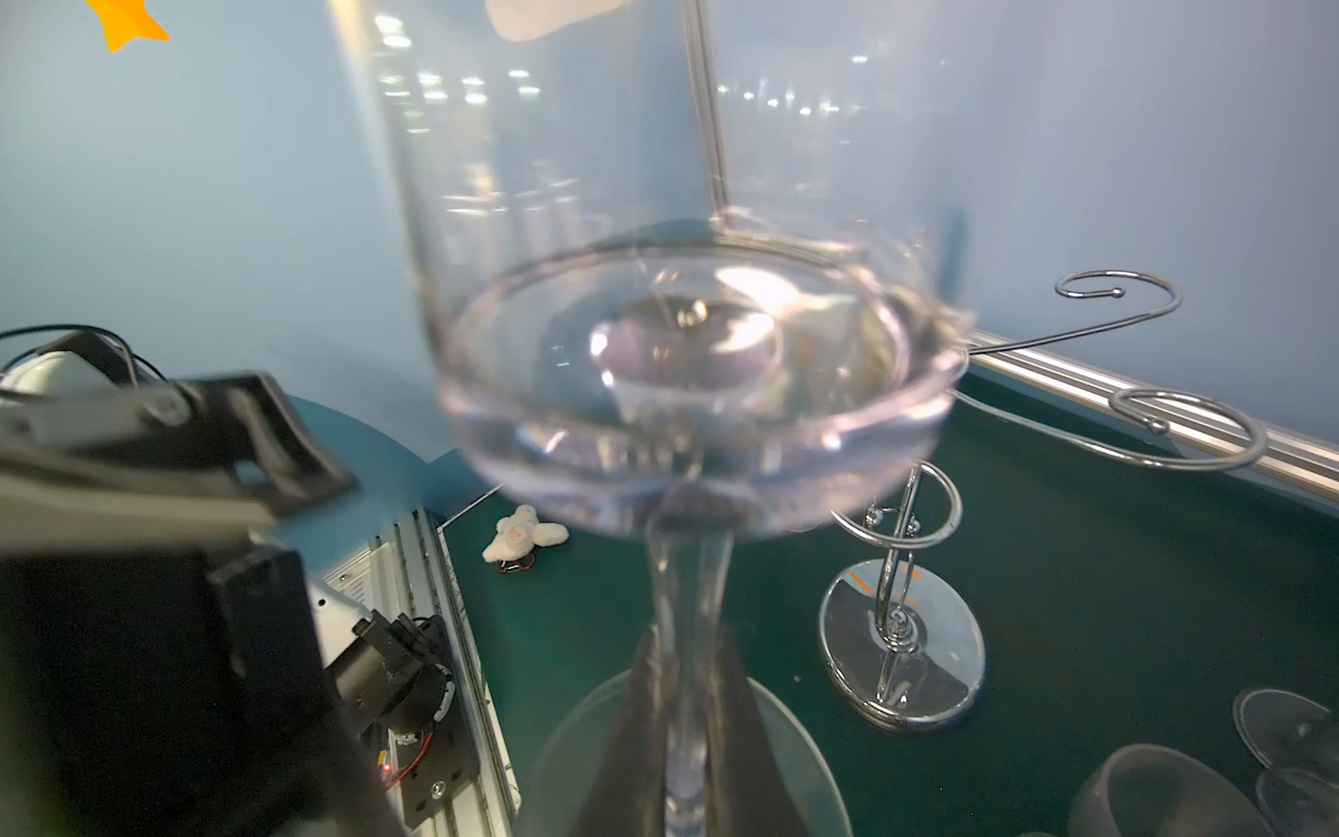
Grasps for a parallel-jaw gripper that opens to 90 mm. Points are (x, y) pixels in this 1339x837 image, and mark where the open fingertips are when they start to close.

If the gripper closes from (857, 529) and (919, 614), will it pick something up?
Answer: Yes

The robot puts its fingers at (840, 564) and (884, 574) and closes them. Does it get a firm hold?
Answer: No

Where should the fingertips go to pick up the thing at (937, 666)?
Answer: [[868, 550], [928, 557]]

